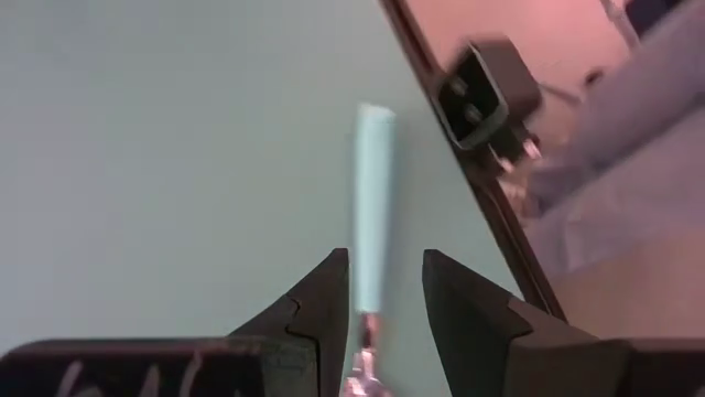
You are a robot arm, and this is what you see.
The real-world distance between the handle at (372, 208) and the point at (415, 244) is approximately 3 centimeters.
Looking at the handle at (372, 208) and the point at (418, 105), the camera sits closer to the handle at (372, 208).
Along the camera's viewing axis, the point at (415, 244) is 19 centimeters out.
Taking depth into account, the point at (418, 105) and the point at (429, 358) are 14 centimeters apart.
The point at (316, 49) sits 22 centimeters from the camera.
